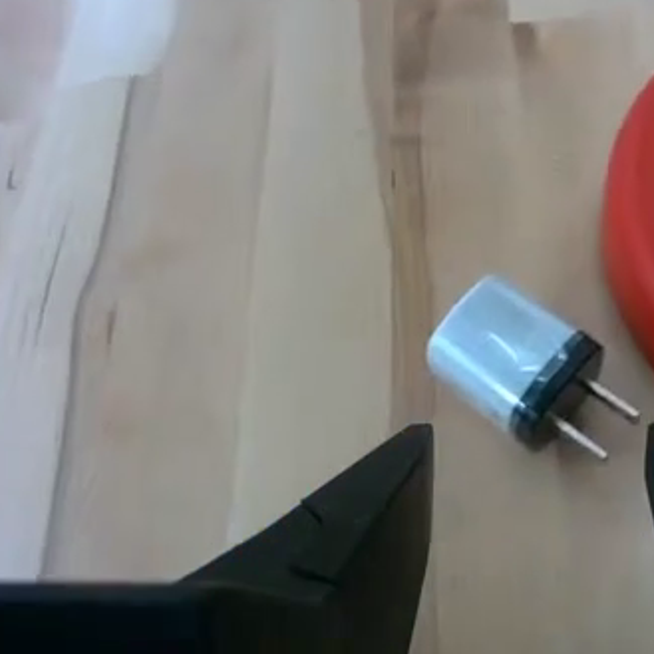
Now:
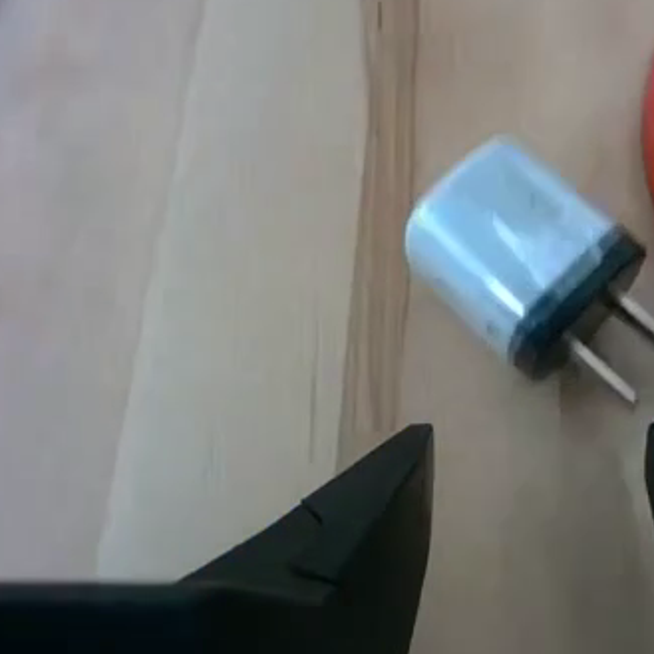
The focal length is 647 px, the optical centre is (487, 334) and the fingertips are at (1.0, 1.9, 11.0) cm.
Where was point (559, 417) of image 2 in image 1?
[557, 478]
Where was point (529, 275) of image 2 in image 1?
[518, 371]
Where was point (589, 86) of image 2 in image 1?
[557, 216]
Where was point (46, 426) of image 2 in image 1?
[174, 521]
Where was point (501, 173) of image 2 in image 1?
[492, 300]
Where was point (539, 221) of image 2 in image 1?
[523, 331]
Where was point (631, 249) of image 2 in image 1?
[590, 346]
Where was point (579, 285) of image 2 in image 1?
[553, 376]
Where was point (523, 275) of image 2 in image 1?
[513, 372]
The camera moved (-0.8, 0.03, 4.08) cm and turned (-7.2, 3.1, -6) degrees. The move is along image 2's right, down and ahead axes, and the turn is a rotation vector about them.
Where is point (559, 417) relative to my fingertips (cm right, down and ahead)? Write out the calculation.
Same point in image 1: (557, 478)
Lens distortion: small
With the camera's turn undone = (557, 478) rotated by (7.2, -3.1, 6) degrees = (510, 399)
Disparity in x = 510 - 559 = -49 px
Pixels from centre = 510 - 487 = 23 px
Depth = (focal length * move right - pixels from centre * move ahead) / disparity = (647 * (-0.8) - 23 * 4.08) / (-49) = (-517.6 - 93.84) / (-49) = -611.44 / (-49) = 12.5 cm
Right of the camera = (x - centre x) * depth / focal length = (559 - 487) * 12.5 / 647 = 1.4 cm
Down from the camera = (y - centre y) * depth / focal length = (417 - 334) * 12.5 / 647 = 1.6 cm
From the fingertips = (right, down, depth) - fingertips = (1.4, 1.6, 12.5) - (1.0, 1.9, 11.0) = (0.4, -0.3, 1.5) cm
Would the fingertips close on that exact spot? no
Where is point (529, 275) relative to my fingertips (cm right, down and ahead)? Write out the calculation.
Same point in image 1: (518, 371)
Lens distortion: small
With the camera's turn undone = (518, 371) rotated by (7.2, -3.1, 6) degrees = (483, 291)
Disparity in x = 483 - 529 = -46 px
Pixels from centre = 483 - 487 = -4 px
Depth = (focal length * move right - pixels from centre * move ahead) / disparity = (647 * (-0.8) - (-4) * 4.08) / (-46) = (-517.6 - (-16.32)) / (-46) = -501.28 / (-46) = 10.9 cm
Right of the camera = (x - centre x) * depth / focal length = (529 - 487) * 10.9 / 647 = 0.7 cm
Down from the camera = (y - centre y) * depth / focal length = (275 - 334) * 10.9 / 647 = -1.0 cm
From the fingertips = (right, down, depth) - fingertips = (0.7, -1.0, 10.9) - (1.0, 1.9, 11.0) = (-0.3, -2.9, -0.1) cm
Would the fingertips close on that exact spot? no
